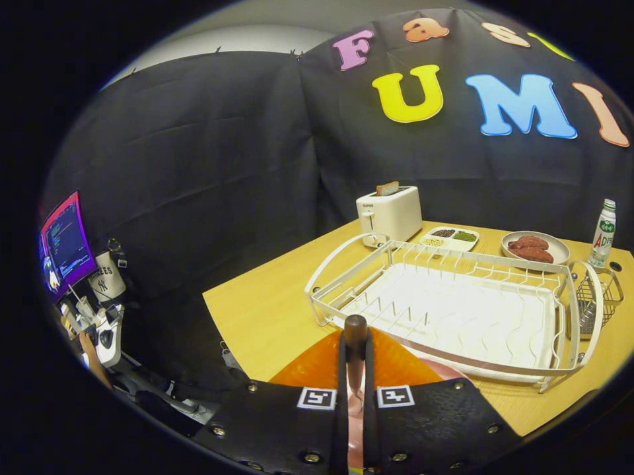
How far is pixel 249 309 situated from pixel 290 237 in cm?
71.3

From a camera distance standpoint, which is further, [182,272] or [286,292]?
[182,272]

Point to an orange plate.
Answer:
[317,366]

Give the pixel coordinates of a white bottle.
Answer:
[603,235]

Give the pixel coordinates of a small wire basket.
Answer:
(610, 297)

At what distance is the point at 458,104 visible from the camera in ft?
1.654

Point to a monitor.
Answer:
(64, 246)

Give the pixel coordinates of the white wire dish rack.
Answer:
[455, 310]

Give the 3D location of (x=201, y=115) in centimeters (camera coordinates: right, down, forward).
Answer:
(-57.2, -64.2, 73.7)

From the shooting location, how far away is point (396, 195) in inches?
21.82

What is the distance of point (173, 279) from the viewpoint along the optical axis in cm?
80.2

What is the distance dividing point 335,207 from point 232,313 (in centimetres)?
85.2

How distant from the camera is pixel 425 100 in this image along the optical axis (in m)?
0.590

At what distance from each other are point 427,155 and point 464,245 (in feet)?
1.441

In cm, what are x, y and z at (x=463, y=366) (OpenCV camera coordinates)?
(14.1, 15.2, 14.3)

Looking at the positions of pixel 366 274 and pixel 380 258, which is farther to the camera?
pixel 380 258

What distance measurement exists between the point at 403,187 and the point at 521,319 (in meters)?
0.580

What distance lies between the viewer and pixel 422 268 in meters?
0.427

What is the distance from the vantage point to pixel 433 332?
0.238 meters

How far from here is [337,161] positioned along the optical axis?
1015 mm

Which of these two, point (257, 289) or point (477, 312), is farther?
point (257, 289)

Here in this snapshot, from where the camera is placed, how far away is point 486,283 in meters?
0.304

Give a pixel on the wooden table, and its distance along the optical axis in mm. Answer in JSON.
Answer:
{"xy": [257, 316], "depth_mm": 390}
